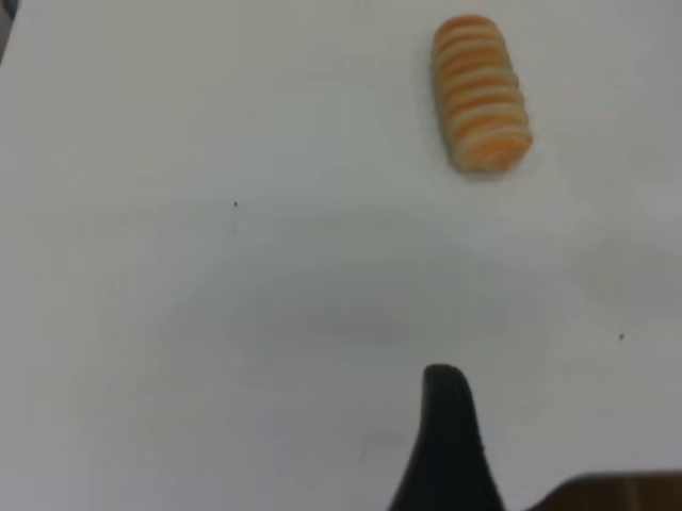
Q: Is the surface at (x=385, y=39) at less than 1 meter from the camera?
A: yes
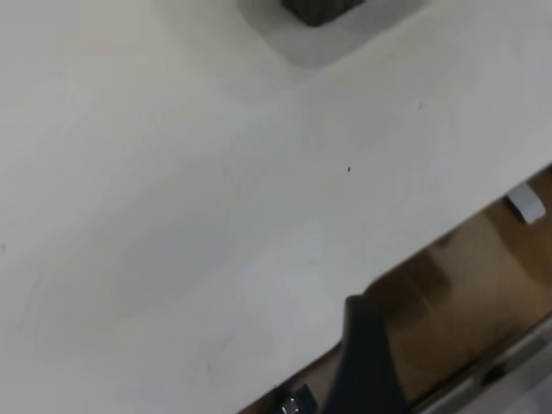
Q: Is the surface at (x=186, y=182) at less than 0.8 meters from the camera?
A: yes
